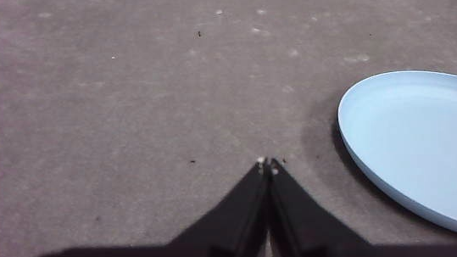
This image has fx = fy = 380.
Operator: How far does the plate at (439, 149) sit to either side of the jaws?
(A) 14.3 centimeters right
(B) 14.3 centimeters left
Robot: A
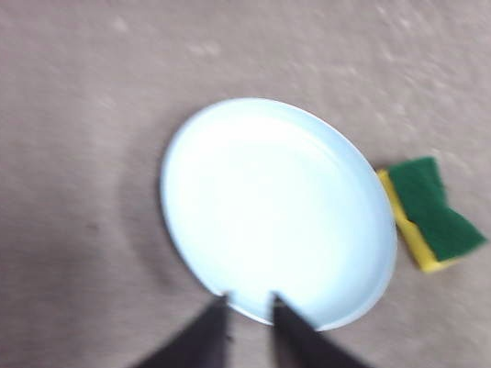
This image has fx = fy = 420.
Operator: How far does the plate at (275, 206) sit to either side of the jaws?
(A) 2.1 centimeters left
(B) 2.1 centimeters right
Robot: B
